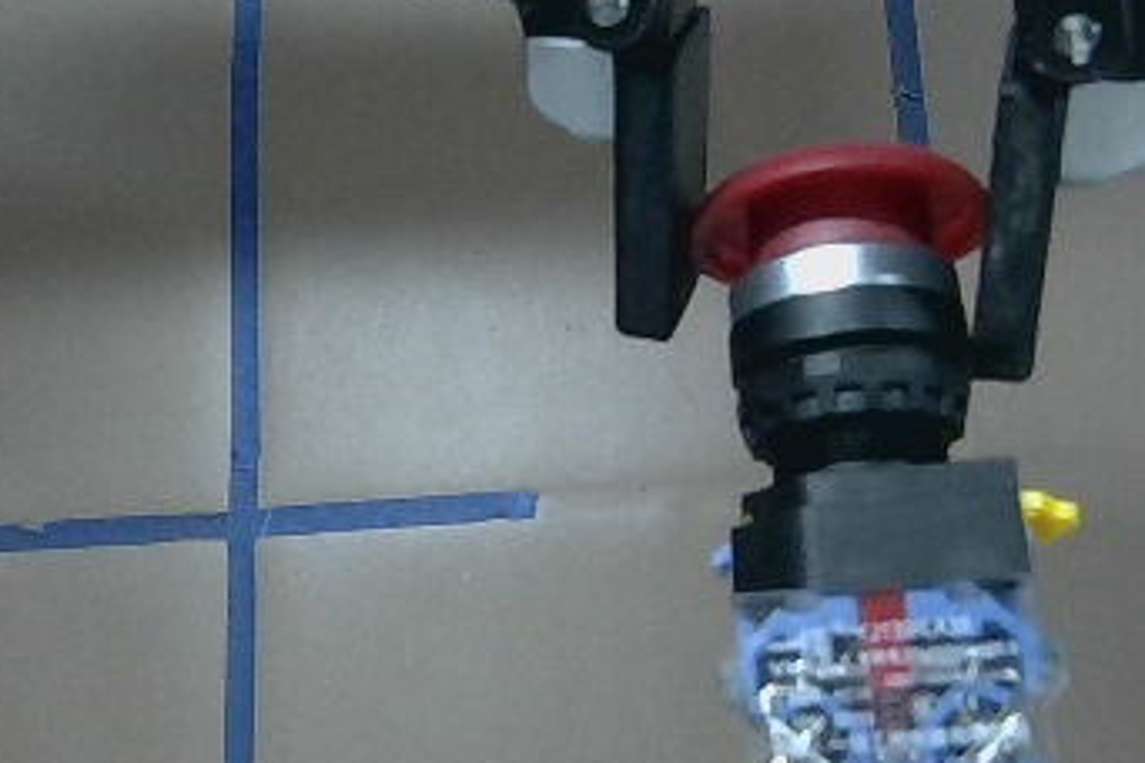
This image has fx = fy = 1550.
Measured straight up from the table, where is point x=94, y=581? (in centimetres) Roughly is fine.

0 centimeters

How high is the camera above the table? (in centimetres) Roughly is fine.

50 centimeters

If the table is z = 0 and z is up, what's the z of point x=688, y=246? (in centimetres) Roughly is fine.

29 centimeters

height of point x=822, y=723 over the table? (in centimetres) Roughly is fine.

30 centimeters

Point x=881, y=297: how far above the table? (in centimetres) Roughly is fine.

30 centimeters

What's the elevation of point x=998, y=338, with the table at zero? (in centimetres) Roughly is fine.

30 centimeters

